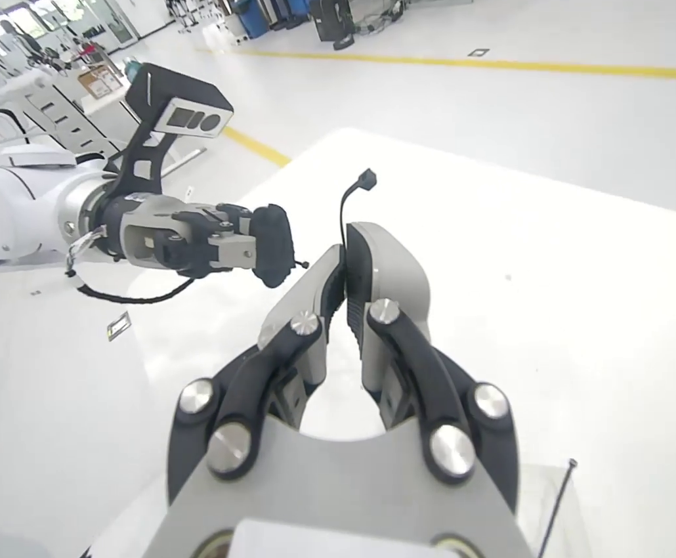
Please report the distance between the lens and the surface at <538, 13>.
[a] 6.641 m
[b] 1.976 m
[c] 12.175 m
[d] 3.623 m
[b]

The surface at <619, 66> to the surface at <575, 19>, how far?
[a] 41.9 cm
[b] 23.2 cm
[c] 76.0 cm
[c]

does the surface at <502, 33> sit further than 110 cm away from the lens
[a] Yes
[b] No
[a]

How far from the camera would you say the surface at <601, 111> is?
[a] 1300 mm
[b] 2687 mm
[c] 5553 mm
[a]

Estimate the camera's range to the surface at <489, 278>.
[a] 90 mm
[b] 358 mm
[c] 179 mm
[b]

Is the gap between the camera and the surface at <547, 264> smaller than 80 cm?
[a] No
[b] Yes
[b]

